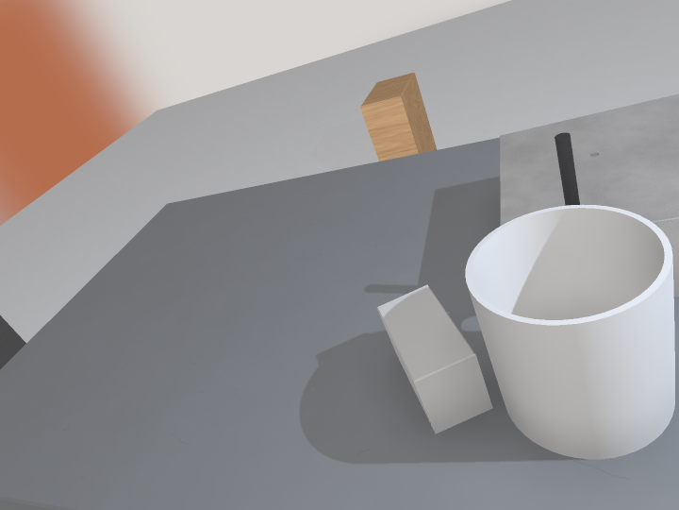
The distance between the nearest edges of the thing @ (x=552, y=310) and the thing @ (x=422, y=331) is 0.7 cm.
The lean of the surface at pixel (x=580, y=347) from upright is 0 degrees.
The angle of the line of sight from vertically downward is 59 degrees.
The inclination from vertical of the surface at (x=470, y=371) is 0 degrees.
